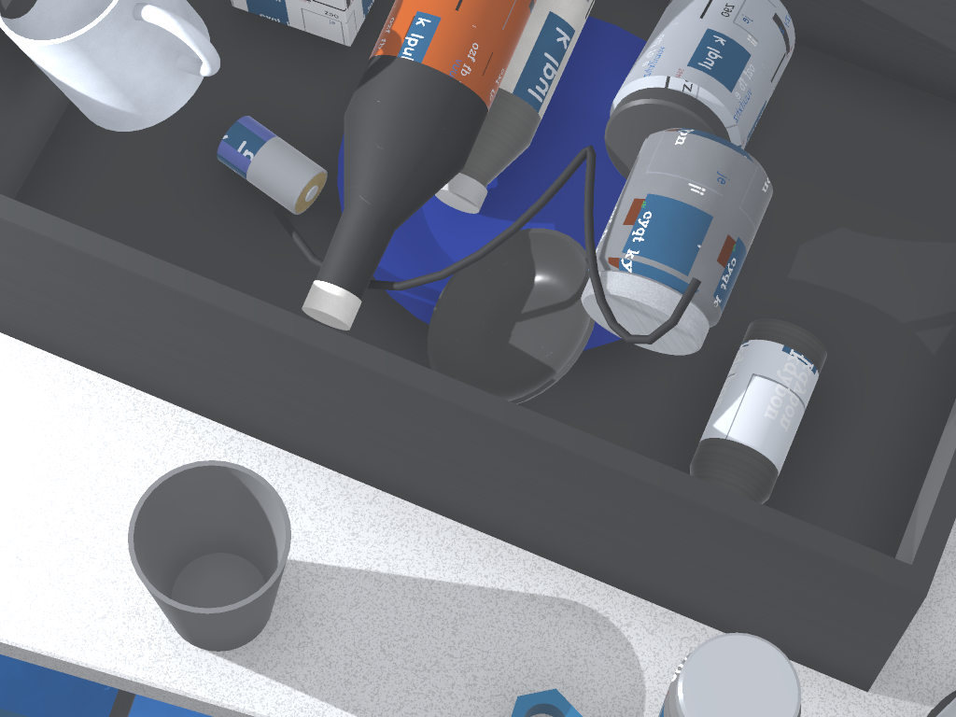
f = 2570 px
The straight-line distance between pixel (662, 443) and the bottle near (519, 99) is 0.22 metres.
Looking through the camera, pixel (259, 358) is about 1.41 metres away.
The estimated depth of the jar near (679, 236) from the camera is 1.41 metres.
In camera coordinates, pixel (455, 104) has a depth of 1.47 metres.
